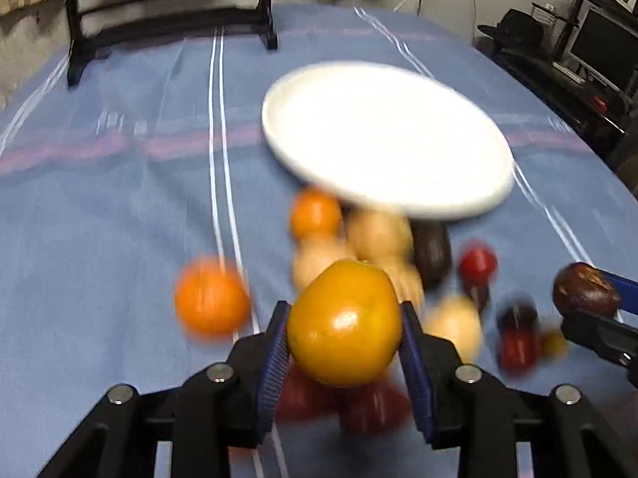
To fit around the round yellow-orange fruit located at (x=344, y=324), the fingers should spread 3.5 centimetres.
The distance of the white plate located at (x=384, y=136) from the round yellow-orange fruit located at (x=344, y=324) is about 28.3 centimetres.
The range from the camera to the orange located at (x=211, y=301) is 17.1 centimetres.
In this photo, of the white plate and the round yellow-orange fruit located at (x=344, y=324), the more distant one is the white plate.
